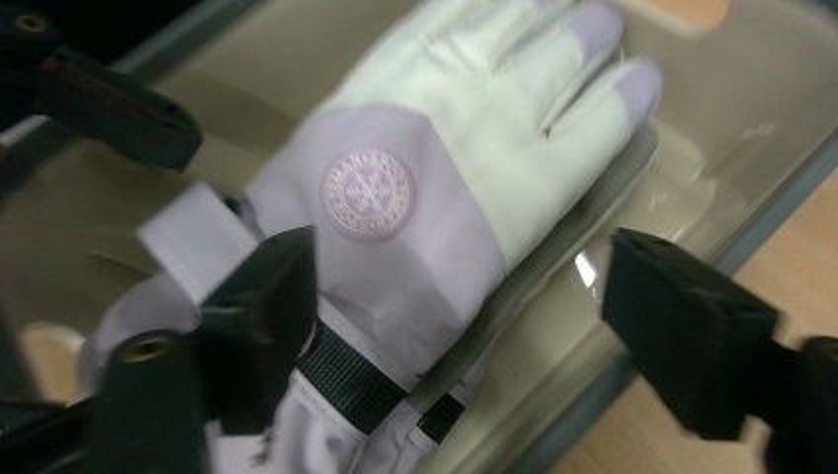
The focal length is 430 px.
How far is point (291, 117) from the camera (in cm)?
21.0
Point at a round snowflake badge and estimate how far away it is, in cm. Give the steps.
Position in the image: (368, 184)
Endpoints: (367, 149), (367, 237)
Size in pixels = 237 − 149 = 88 px
True size ≈ 2.8 cm
Depth = focal length × true size / size in pixels = 430 × 2.8 / 88 = 13.7 cm
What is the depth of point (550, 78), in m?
0.152
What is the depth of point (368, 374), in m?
0.121
